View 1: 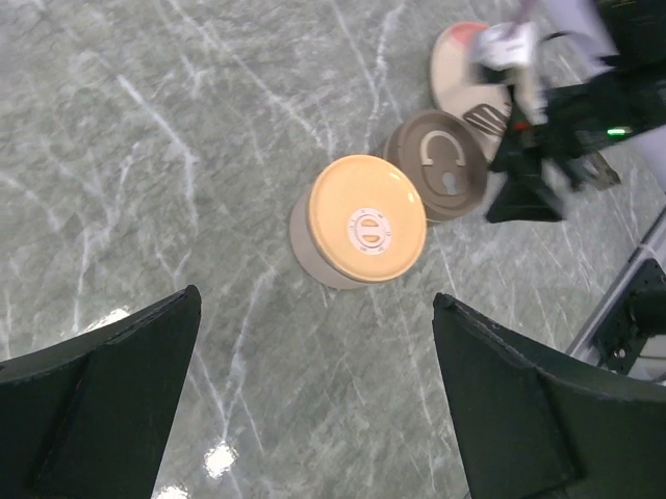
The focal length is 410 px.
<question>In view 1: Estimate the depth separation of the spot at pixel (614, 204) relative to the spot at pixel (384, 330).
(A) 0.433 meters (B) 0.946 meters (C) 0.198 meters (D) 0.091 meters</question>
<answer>C</answer>
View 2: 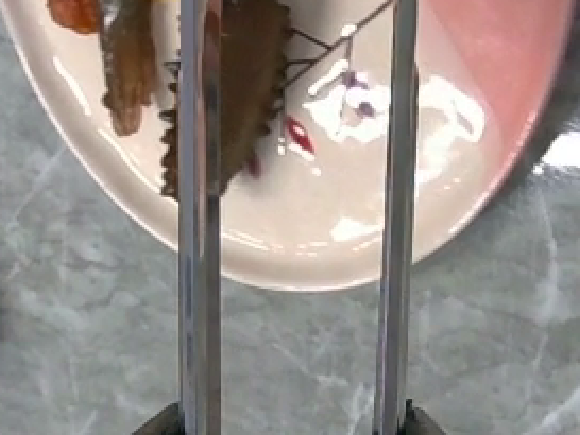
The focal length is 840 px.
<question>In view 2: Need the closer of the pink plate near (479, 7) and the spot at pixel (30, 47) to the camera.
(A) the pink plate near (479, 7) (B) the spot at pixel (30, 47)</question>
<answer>A</answer>
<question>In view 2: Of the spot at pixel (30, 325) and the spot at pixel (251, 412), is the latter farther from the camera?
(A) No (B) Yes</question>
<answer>A</answer>
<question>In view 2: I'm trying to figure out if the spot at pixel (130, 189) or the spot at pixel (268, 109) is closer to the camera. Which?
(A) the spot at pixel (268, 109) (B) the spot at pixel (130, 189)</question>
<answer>A</answer>
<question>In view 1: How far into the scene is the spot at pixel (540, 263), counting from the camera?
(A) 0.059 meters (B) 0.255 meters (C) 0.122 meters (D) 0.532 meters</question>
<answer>D</answer>
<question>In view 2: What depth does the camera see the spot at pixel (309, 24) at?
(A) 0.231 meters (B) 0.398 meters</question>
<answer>A</answer>
